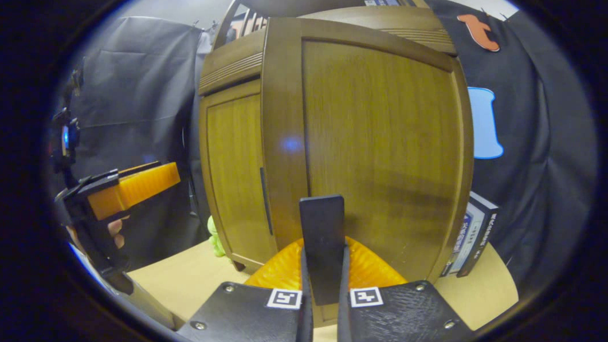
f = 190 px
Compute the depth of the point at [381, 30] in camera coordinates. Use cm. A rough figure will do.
20 centimeters
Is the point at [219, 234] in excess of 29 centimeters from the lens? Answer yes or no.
Yes
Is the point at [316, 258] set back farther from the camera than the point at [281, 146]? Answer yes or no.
No
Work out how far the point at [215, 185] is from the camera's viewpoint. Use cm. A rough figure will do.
43 centimeters
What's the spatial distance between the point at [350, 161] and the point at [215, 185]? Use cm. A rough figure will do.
37 centimeters
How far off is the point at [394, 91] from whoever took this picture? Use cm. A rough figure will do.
17 centimeters
